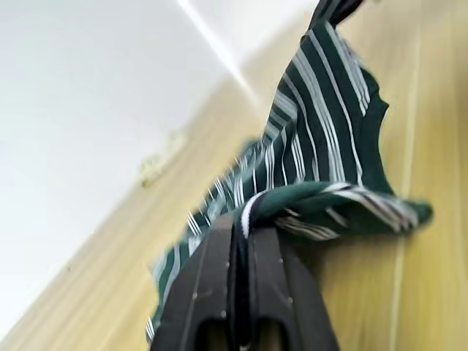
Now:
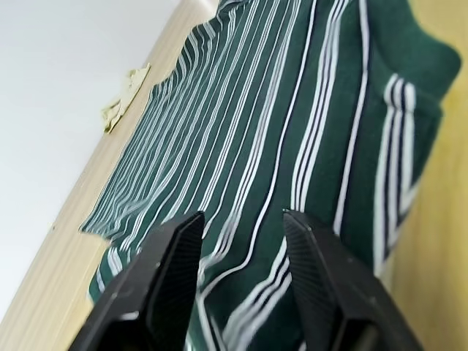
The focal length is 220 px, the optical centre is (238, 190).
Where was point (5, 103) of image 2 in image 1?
[68, 166]
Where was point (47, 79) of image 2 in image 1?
[108, 151]
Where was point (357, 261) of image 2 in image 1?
on the gripper
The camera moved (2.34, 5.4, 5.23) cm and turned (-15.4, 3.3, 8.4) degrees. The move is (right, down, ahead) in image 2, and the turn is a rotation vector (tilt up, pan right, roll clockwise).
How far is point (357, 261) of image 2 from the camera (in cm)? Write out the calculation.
In image 1: it moves with the camera, so can't triangulate
Depth by eye ≈ 6.2 cm
